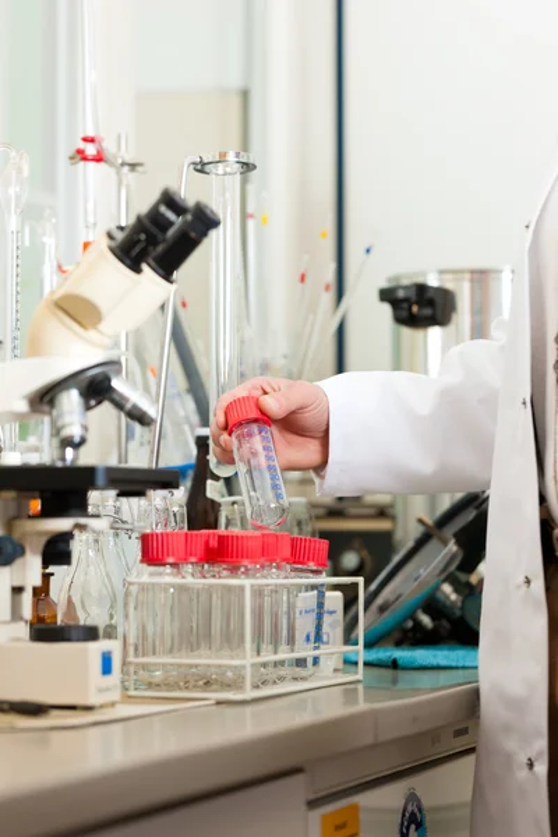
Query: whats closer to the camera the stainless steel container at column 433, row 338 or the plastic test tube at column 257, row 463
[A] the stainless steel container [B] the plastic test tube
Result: [B] the plastic test tube
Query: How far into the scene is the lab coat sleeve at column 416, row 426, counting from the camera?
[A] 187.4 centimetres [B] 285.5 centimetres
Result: [A] 187.4 centimetres
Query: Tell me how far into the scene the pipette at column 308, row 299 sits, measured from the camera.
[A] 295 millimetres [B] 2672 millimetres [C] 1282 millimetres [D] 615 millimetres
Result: [B] 2672 millimetres
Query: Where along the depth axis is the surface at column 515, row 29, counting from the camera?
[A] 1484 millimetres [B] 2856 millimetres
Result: [B] 2856 millimetres
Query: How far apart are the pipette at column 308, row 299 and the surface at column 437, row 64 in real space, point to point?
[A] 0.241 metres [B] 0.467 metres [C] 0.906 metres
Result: [B] 0.467 metres
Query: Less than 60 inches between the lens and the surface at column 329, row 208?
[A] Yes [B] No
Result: [B] No
